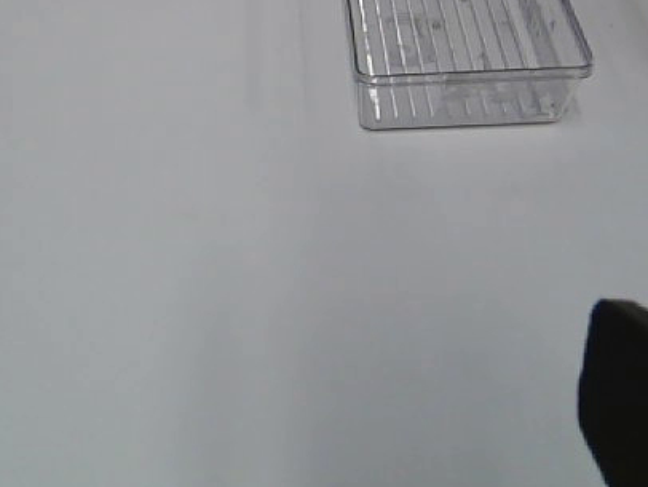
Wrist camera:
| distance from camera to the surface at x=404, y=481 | 36.3 cm |
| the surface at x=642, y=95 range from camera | 49.9 cm |
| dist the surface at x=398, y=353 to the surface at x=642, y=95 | 24.0 cm |
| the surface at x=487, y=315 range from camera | 41.0 cm |
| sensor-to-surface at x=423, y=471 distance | 36.5 cm |
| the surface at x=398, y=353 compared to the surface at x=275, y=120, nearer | the surface at x=398, y=353 |
